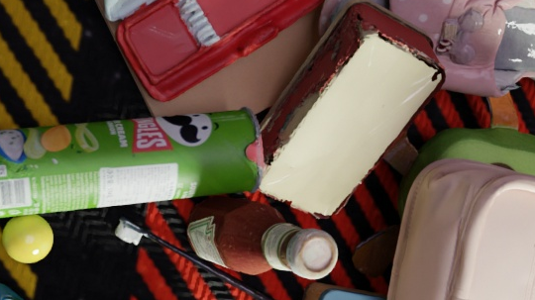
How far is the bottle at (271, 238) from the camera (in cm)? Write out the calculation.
Edge pixels: (187, 221), (337, 259)
True size ~ 12.0 cm
Size in the image = sqrt((337 - 187)**2 + (259 - 221)**2) = 155 px
Focal length ~ 910 px
Distance from the camera = focal length * true size / size in the image = 910 * 12.0 / 155 = 70.5 cm
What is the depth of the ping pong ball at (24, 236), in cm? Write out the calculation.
Edge pixels: (1, 239), (53, 239)
True size ~ 4.2 cm
Size in the image = 53 - 1 = 52 px
Distance from the camera = focal length * true size / size in the image = 910 * 4.2 / 52 = 73.5 cm
